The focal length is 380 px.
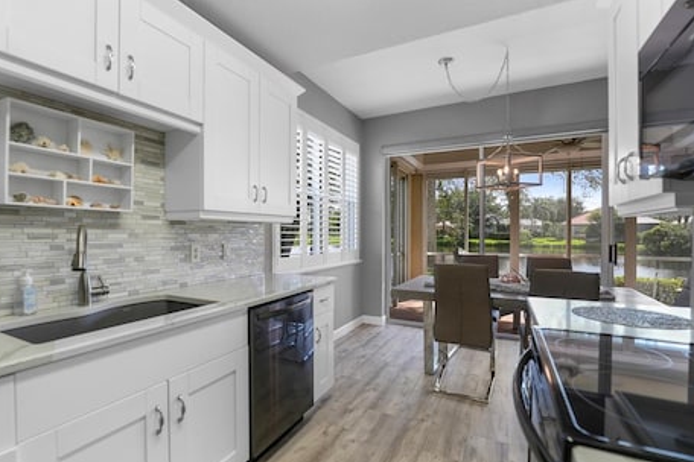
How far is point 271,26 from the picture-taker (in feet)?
7.67

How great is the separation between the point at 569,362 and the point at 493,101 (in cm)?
377

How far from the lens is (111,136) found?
1.87 metres

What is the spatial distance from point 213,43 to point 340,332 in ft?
10.4

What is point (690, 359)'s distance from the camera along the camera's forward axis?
1.13 m

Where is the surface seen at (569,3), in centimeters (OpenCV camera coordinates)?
(139, -143, 256)

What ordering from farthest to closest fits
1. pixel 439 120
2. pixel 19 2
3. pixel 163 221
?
pixel 439 120
pixel 163 221
pixel 19 2

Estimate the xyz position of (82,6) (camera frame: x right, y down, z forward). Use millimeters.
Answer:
(-1024, -865, 1414)

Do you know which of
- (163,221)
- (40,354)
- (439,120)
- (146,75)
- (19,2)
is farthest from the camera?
(439,120)

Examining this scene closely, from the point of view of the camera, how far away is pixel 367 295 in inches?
192

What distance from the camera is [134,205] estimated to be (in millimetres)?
1971

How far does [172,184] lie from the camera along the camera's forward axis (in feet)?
6.93

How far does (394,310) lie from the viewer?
17.7ft

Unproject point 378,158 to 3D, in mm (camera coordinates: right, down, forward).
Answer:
(360, -900, 4848)

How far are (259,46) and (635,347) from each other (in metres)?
2.59

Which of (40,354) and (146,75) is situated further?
(146,75)

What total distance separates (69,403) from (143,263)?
3.34 ft

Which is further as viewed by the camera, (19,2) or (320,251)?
(320,251)

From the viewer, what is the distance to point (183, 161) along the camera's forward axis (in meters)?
2.07

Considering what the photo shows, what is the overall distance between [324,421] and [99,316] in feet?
4.93

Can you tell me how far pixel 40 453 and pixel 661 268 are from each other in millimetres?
4684

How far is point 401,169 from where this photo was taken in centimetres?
621

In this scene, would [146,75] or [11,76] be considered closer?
[11,76]
